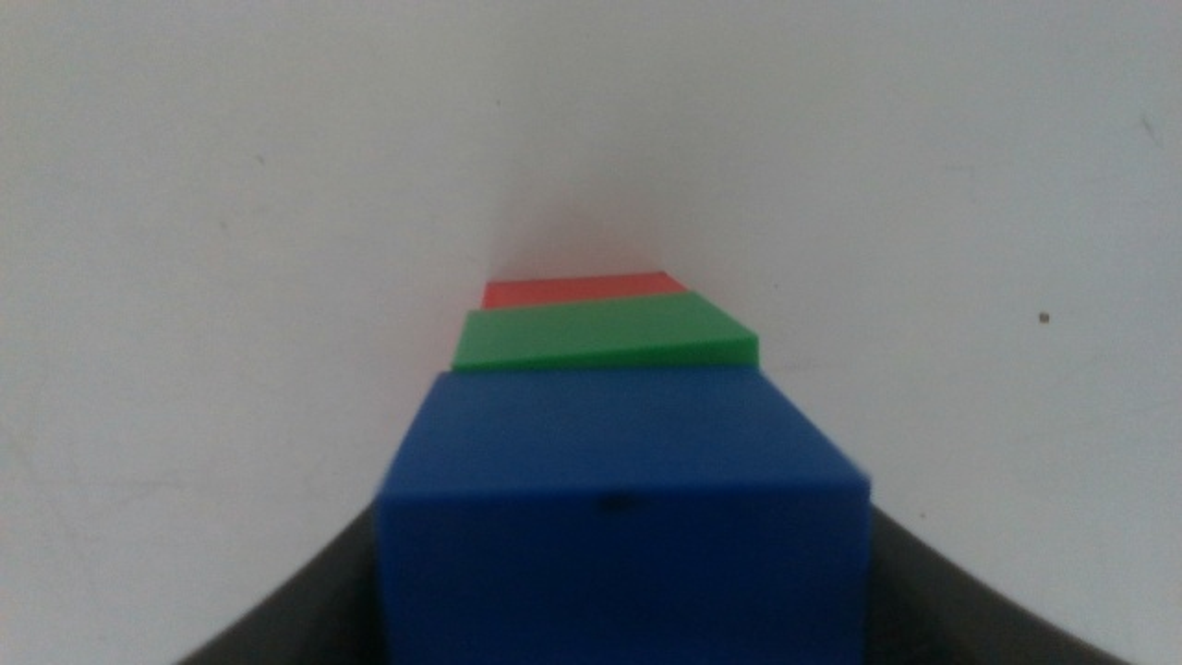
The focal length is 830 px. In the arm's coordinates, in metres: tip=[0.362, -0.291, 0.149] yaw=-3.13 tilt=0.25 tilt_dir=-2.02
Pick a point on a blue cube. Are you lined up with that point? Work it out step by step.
Blue cube: pixel (625, 507)
Spot straight below the gripper: (626, 538)
Gap right in the picture ≈ -0.002 m
Gap up in the picture ≈ 0.012 m
Picture right, in the arm's axes = (cos(yaw), sin(yaw)) = (cos(-3.13), sin(-3.13)) = (-1.000, -0.012)
Picture up, in the arm's axes = (-sin(yaw), cos(yaw)) = (0.012, -1.000)
Move = gap right × picture right + gap up × picture up = -0.002 × (-1.000, -0.012) + 0.012 × (0.012, -1.000) = (0.002, -0.012) m
Target = tip + move = (0.362, -0.291) + (0.002, -0.012) = (0.364, -0.303) m
Distance to move = √(0.002² + (-0.012)²) = 0.012 m
Lined up (within 0.02 m)? 0.012 < 0.02, so yes
